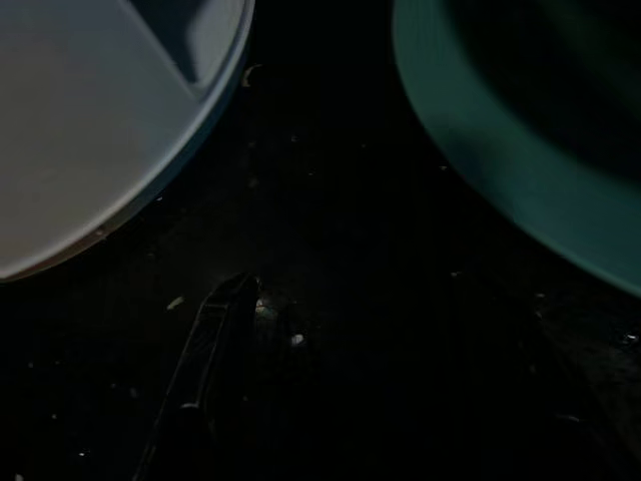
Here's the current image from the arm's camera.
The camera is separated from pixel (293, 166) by 13 cm.
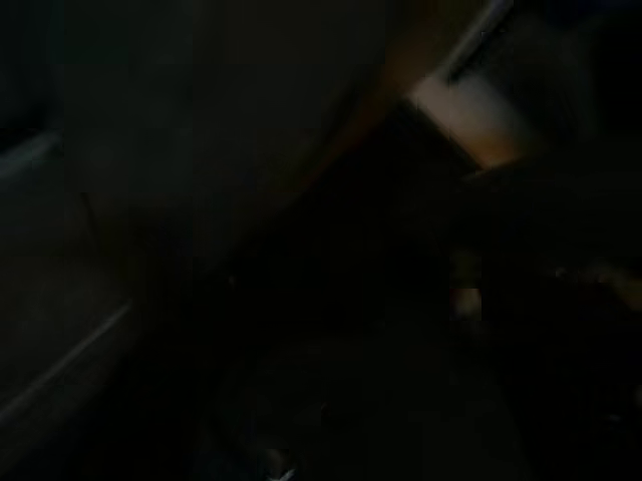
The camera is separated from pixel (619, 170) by 10 cm.
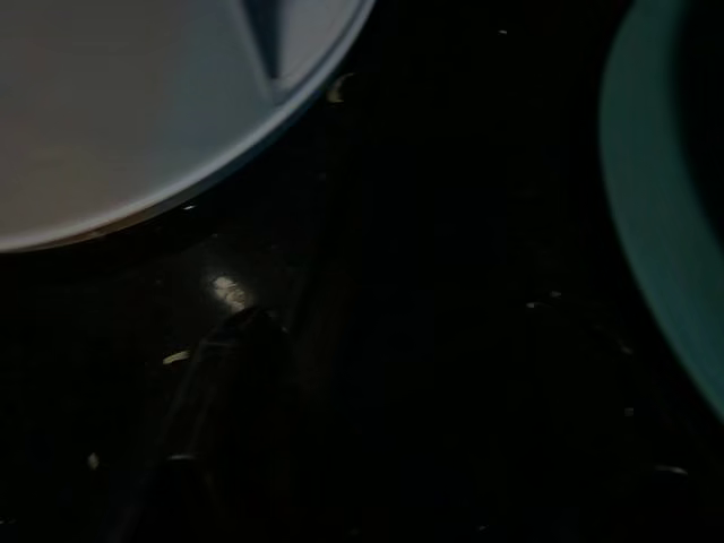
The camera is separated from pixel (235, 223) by 12 cm.
